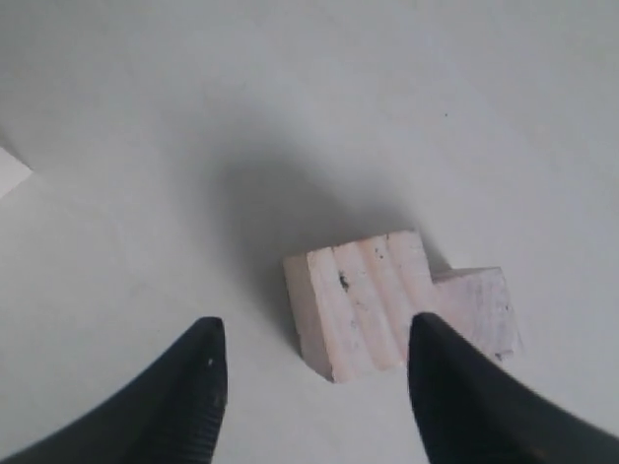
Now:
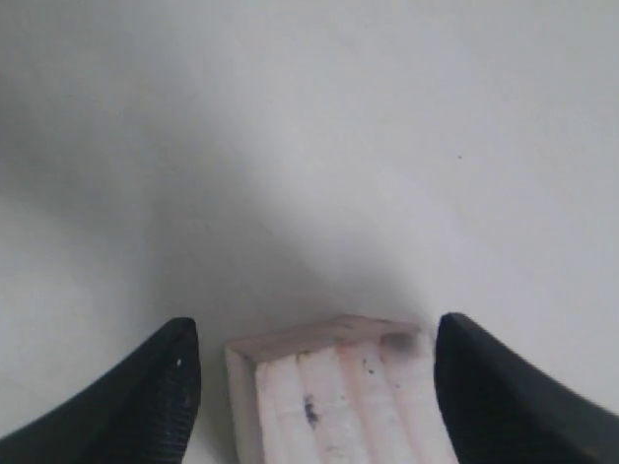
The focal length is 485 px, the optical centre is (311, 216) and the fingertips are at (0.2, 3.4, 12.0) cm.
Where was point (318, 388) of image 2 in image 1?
[347, 266]
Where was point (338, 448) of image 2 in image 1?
[363, 304]
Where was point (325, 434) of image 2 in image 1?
[354, 295]
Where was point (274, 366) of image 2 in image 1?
[318, 254]
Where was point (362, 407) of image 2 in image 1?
[377, 278]
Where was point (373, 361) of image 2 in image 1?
[382, 249]
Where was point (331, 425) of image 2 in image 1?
[357, 289]
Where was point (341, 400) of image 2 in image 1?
[363, 274]
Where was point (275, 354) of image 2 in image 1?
[317, 248]
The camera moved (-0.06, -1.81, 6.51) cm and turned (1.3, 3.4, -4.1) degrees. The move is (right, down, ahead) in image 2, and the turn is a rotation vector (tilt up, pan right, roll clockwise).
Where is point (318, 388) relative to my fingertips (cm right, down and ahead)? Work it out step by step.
In image 1: (347, 266)
Lens distortion: small
Without the rotation = (347, 266) rotated by (-1.3, -3.4, 4.1) degrees = (314, 278)
Parallax in y = 278 - 388 = -110 px
Pixels from centre = 278 - 216 = 62 px
Depth = (focal length × move down - pixels from centre × move ahead) / parallax = (485 × (-1.81) - 62 × 6.51) / (-110) = (-877.85 - 403.62) / (-110) = -1281.47 / (-110) = 11.6 cm
Right of the camera = (x - centre x) × depth / focal length = (318 - 311) × 11.6 / 485 = 0.2 cm
Down from the camera = (y - centre y) × depth / focal length = (388 - 216) × 11.6 / 485 = 4.1 cm
Offset = (right, down, depth) - fingertips = (0.2, 4.1, 11.6) - (0.2, 3.4, 12.0) = (0.0, 0.7, -0.4) cm
Between the fingers? yes
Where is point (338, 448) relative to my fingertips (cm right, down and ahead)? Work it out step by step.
In image 1: (363, 304)
Lens distortion: small
Without the rotation = (363, 304) rotated by (-1.3, -3.4, 4.1) degrees = (327, 317)
Parallax in y = 317 - 448 = -131 px
Pixels from centre = 317 - 216 = 101 px
Depth = (focal length × move down - pixels from centre × move ahead) / parallax = (485 × (-1.81) - 101 × 6.51) / (-131) = (-877.85 - 657.51) / (-131) = -1535.36 / (-131) = 11.7 cm
Right of the camera = (x - centre x) × depth / focal length = (338 - 311) × 11.7 / 485 = 0.7 cm
Down from the camera = (y - centre y) × depth / focal length = (448 - 216) × 11.7 / 485 = 5.6 cm
Offset = (right, down, depth) - fingertips = (0.7, 5.6, 11.7) - (0.2, 3.4, 12.0) = (0.5, 2.2, -0.3) cm
Between the fingers? no
